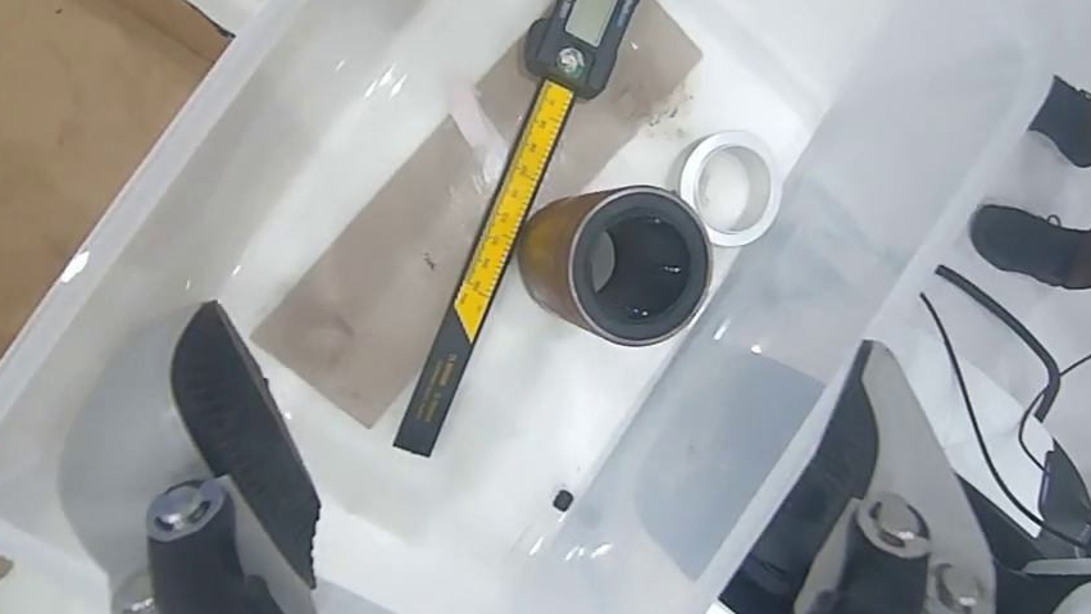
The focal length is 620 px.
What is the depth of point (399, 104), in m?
0.242
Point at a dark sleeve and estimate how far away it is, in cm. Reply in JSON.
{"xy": [632, 263], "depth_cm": 24.6}
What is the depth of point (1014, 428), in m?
0.793
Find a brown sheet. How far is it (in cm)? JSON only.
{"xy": [349, 328], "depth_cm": 24.6}
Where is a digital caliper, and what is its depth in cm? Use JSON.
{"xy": [557, 121], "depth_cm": 24.7}
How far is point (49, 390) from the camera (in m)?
0.151
